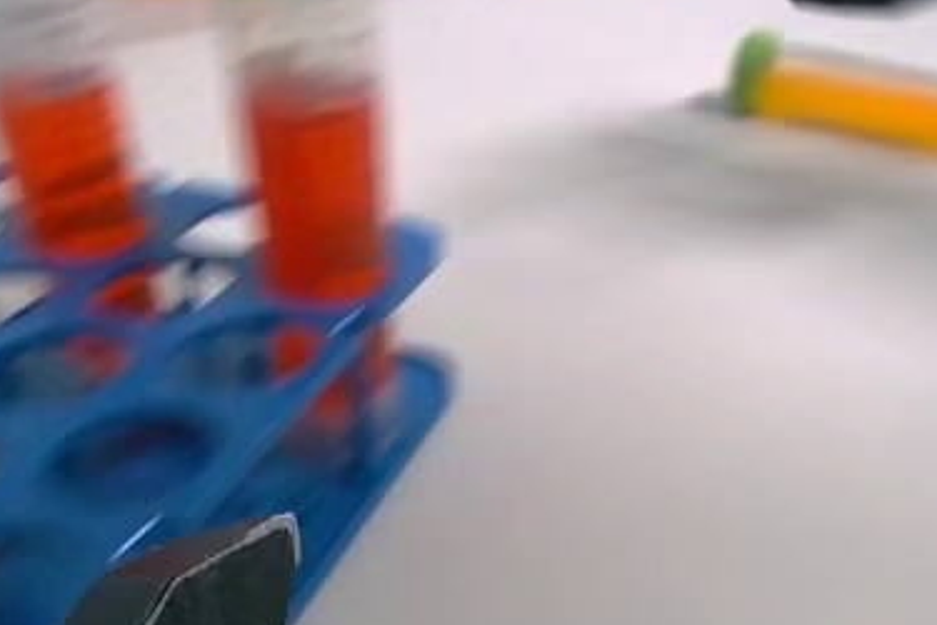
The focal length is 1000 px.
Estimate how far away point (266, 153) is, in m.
0.192
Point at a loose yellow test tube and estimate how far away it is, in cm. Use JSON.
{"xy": [870, 96], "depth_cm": 41.9}
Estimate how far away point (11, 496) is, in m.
0.155
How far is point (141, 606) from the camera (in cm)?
7.1
